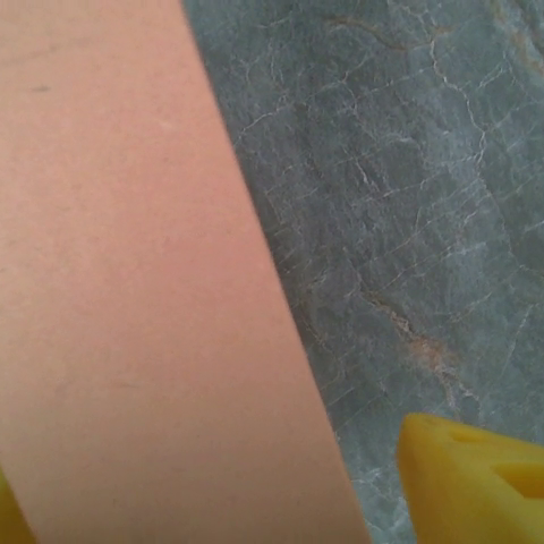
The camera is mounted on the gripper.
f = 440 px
In the tool frame, the up-or-down offset from the tool line to the card is 4.9 centimeters up.
The distance from the camera to the card is 5.1 centimeters.
Centering the tool tip on the card calls for a sideways translation of 1.6 centimeters left.
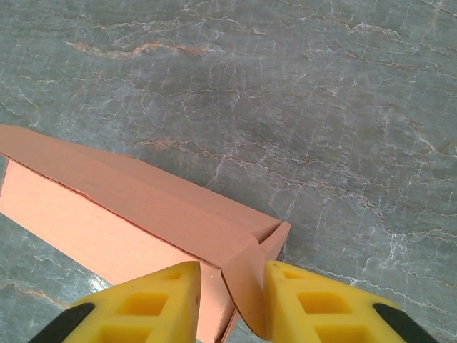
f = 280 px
In the tool frame, the up-or-down offset from the tool line to the paper box at x=143, y=200 is 1.2 centimeters up.
The distance from the camera to the paper box at x=143, y=200 is 11.3 centimeters.
Centering the tool tip on the paper box at x=143, y=200 calls for a sideways translation of 3.6 centimeters left.
